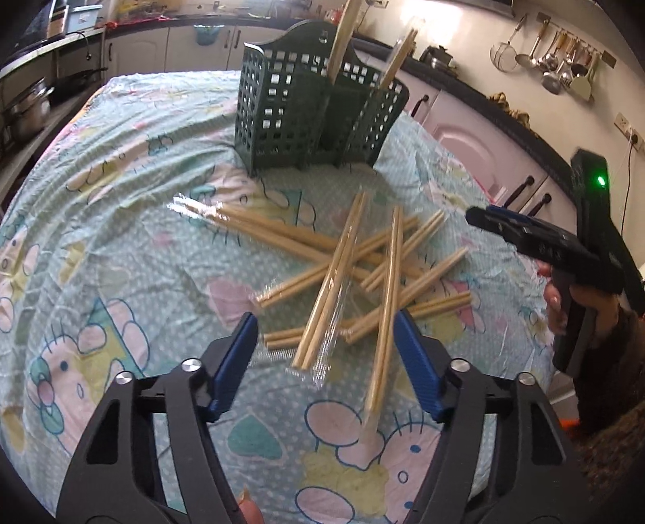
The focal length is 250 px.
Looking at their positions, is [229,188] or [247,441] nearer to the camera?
[247,441]

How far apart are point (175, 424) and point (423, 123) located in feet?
2.668

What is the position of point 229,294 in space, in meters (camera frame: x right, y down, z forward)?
(-0.059, 0.024, 0.149)

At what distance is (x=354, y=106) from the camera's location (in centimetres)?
22.0

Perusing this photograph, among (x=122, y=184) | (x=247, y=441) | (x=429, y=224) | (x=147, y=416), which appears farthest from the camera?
(x=429, y=224)

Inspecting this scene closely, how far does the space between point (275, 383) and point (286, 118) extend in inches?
8.26

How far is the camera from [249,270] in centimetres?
16.4

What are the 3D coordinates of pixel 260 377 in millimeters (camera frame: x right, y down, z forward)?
(-34, 68, 125)

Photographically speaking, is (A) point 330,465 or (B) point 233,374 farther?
(A) point 330,465

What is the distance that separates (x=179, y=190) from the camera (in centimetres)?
18.6

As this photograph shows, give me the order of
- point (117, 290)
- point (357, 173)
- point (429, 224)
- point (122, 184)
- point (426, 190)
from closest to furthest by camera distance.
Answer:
point (117, 290) → point (122, 184) → point (429, 224) → point (357, 173) → point (426, 190)

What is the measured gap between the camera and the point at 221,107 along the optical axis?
1.012 feet

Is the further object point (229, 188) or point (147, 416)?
point (229, 188)

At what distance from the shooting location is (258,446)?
0.327ft

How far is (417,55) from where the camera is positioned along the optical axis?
0.957 m

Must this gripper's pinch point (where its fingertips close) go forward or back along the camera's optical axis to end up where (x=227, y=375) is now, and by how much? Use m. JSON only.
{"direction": "back", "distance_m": 0.057}

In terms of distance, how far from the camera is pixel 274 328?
0.146 meters

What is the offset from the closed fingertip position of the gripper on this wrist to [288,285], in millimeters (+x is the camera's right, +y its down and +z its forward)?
(-21, -17, 25)

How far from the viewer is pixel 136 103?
0.274 m

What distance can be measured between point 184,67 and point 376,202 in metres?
1.600

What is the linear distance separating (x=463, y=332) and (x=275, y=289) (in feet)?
0.535

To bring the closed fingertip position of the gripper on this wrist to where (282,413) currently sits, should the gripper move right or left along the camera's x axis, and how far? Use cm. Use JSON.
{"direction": "left", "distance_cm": 2.1}

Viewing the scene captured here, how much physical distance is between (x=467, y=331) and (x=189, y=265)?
0.751ft

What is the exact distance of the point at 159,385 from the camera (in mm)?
64

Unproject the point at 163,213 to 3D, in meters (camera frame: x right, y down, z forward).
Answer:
(-0.127, -0.035, 0.168)

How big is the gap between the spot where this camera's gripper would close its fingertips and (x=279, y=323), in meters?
0.032
